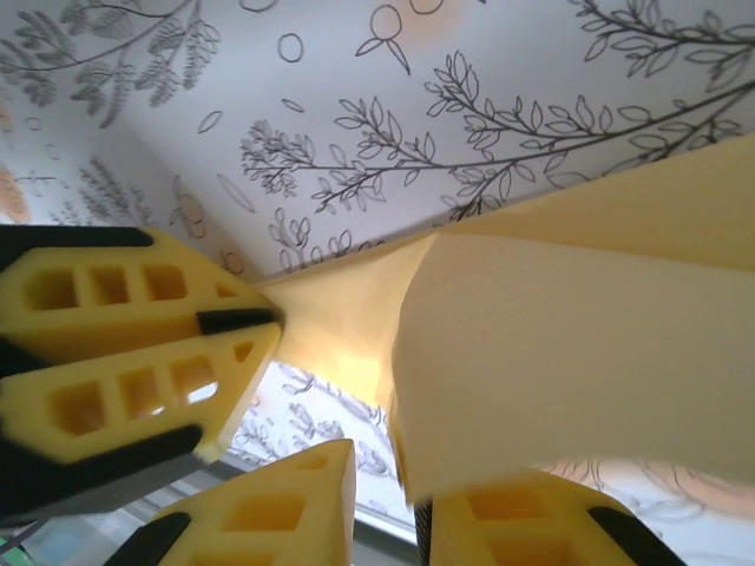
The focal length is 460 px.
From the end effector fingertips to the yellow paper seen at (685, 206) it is 6.9 cm.
